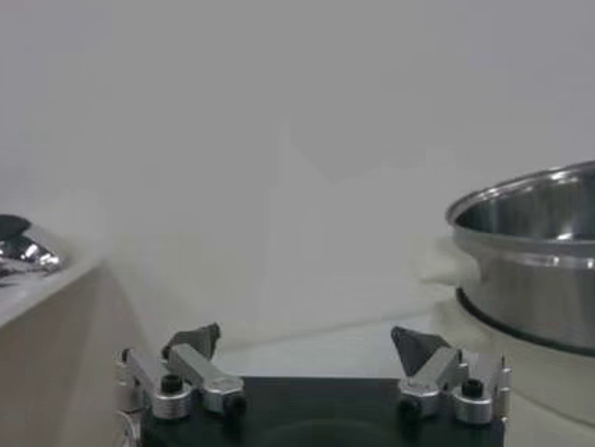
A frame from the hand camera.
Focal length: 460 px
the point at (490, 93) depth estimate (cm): 66.4
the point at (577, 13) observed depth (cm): 63.5
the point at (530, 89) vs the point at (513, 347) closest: point at (513, 347)
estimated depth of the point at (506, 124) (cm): 67.1
